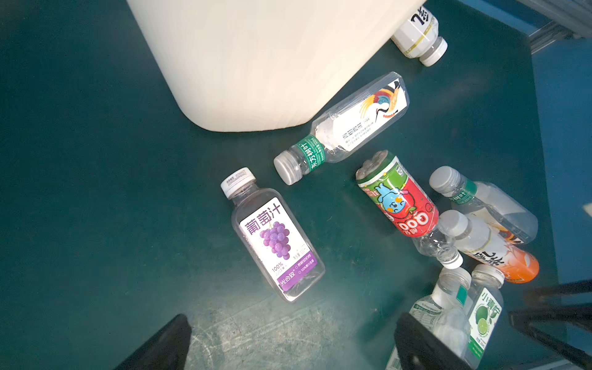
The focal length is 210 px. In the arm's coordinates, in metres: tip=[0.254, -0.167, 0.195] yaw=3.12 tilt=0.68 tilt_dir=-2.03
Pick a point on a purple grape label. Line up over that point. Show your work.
Purple grape label: pixel (275, 236)
Spot straight below the gripper: (247, 257)
Gap right in the picture: about 0.026 m
Gap up in the picture: about 0.025 m
Picture right, in the arm's axes = (cos(yaw), sin(yaw)) = (cos(3.12), sin(3.12)) = (-1.000, 0.022)
Picture up, in the arm's axes = (-sin(yaw), cos(yaw)) = (-0.022, -1.000)
Move = gap right * picture right + gap up * picture up = 0.026 * (-1.000, 0.022) + 0.025 * (-0.022, -1.000) = (-0.027, -0.024) m
Target = tip + move = (0.254, -0.167) + (-0.027, -0.024) = (0.227, -0.191) m
Length of the move = sqrt((-0.027)^2 + (-0.024)^2) = 0.036 m
Lined up already (within 0.02 m)? 0.036 >= 0.02, so no
